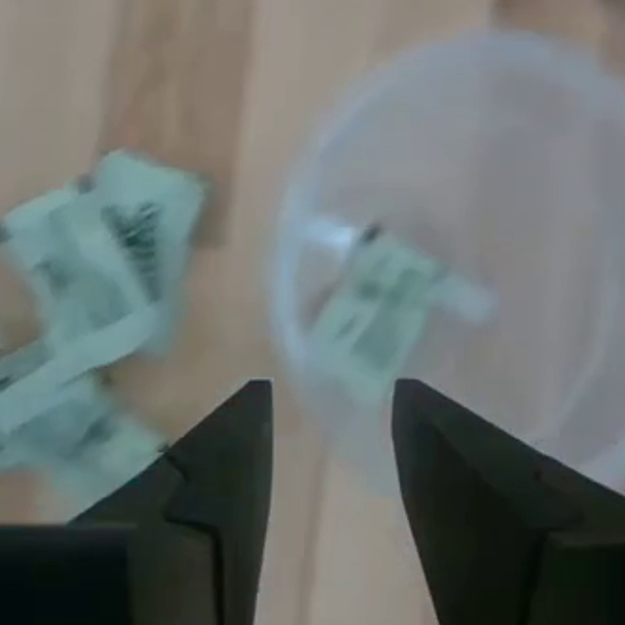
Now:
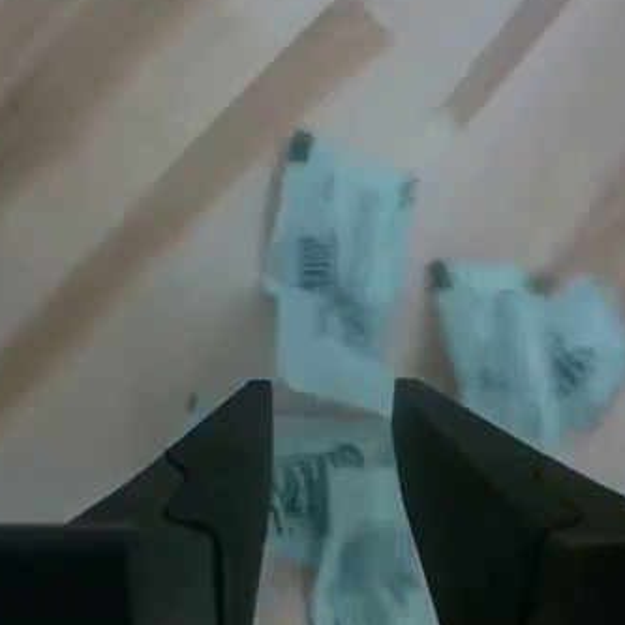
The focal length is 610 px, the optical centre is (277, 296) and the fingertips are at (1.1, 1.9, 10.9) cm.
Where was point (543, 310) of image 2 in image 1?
[93, 201]
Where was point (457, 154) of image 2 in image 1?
out of view
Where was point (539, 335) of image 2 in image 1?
[94, 222]
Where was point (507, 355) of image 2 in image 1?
[72, 255]
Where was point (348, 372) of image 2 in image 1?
out of view
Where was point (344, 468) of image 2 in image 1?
out of view
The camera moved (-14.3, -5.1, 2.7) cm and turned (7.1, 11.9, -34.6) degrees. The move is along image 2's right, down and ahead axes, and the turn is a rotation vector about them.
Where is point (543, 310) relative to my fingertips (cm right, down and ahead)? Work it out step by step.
Same point in image 1: (93, 201)
Lens distortion: small
Without the rotation = (93, 201) rotated by (-7.1, -11.9, 34.6) degrees = (30, 139)
Parallax in x = 30 - 543 = -513 px
Pixels from centre = 30 - 277 = -247 px
Depth = (focal length * move right - pixels from centre * move ahead) / parallax = (610 * (-14.3) - (-247) * 2.7) / (-513) = (-8723 - (-666.9)) / (-513) = -8056.1 / (-513) = 15.7 cm
Right of the camera = (x - centre x) * depth / focal length = (543 - 277) * 15.7 / 610 = 6.8 cm
Down from the camera = (y - centre y) * depth / focal length = (310 - 296) * 15.7 / 610 = 0.4 cm
Offset = (right, down, depth) - fingertips = (6.8, 0.4, 15.7) - (1.1, 1.9, 10.9) = (5.7, -1.5, 4.8) cm
Between the fingers? no
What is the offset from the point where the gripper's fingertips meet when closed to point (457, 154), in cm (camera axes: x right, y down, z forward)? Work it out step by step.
Same point in image 1: out of view, so can't triangulate
Depth by eye: about 15.2 cm
Right of the camera = (x - centre x) * depth / focal length = (457 - 277) * 15.2 / 610 = 4.5 cm
Down from the camera = (y - centre y) * depth / focal length = (154 - 296) * 15.2 / 610 = -3.5 cm
Offset = (right, down, depth) - fingertips = (4.5, -3.5, 15.2) - (1.1, 1.9, 10.9) = (3.4, -5.4, 4.3) cm
Between the fingers? no
